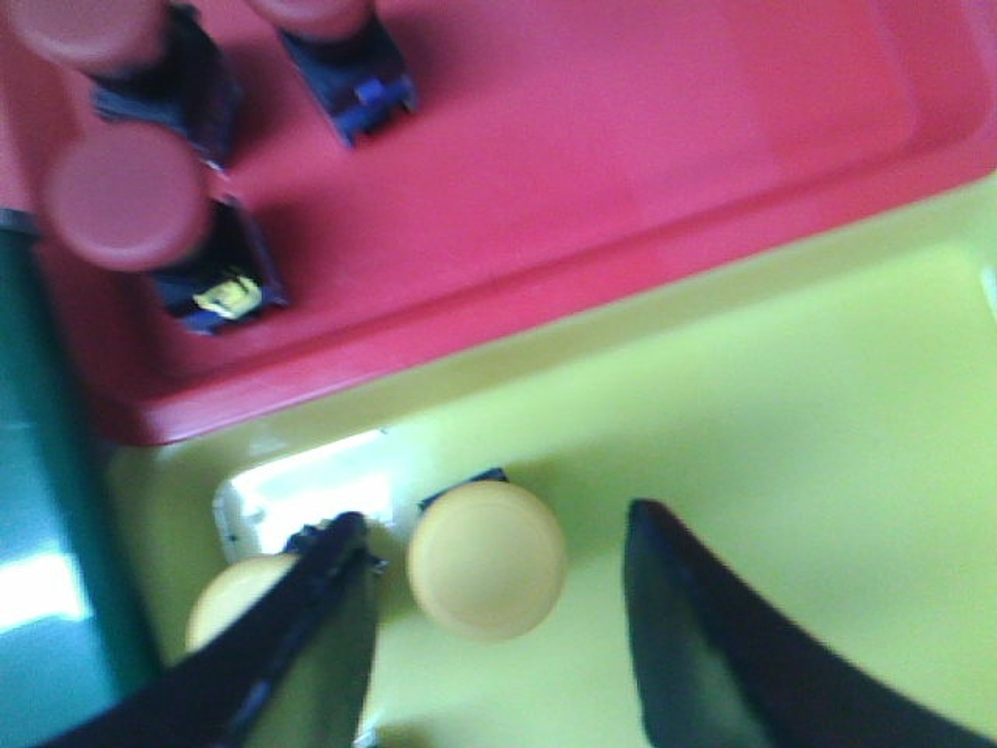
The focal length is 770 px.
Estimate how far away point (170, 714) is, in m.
0.066
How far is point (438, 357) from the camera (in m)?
0.235
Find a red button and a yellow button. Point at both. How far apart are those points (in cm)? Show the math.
Red button: at (126, 194), depth ≈ 18.8 cm
Yellow button: at (486, 552), depth ≈ 18.6 cm
Offset across the image ≈ 12.3 cm
Depth offset = 18.8 - 18.6 = 0.2 cm
Straight-line distance = √(offset across the image² + depth offset²) = √(12.3² + 0.2²) = 12.3 cm
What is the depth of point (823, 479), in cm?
26.6
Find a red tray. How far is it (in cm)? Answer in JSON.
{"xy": [600, 151], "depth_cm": 27.6}
